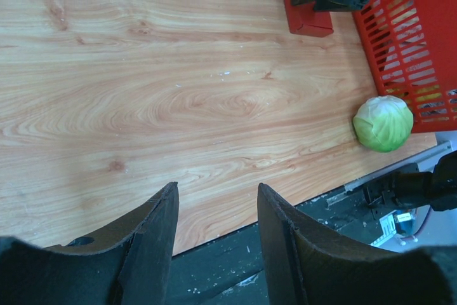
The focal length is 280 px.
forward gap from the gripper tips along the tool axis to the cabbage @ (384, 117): 25.6 cm
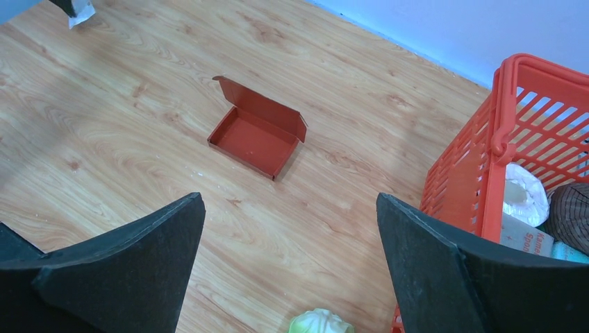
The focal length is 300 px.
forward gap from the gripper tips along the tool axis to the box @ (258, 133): 29.9 cm
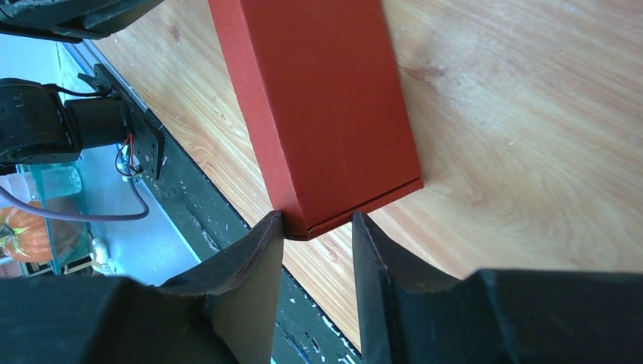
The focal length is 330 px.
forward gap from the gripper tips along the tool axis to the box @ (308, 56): 5.3 cm
